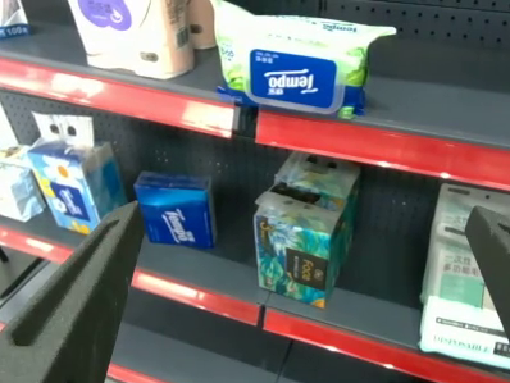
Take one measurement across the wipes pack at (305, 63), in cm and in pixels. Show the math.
Actual span ~ 15.6 cm
Endpoints: (219, 49), (365, 73)
Span in pixels = sqrt((365 - 219)**2 + (73 - 49)**2) = 148 px
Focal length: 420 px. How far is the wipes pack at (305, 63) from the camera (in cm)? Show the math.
Distance = focal length * actual span / span in pixels = 420 * 15.6 / 148 = 44.3 cm
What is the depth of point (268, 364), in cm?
104.6
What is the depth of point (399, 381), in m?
1.011
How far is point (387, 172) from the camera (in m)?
0.807
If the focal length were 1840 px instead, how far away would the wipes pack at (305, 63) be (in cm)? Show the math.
Distance = focal length * actual span / span in pixels = 1840 * 15.6 / 148 = 193.9 cm
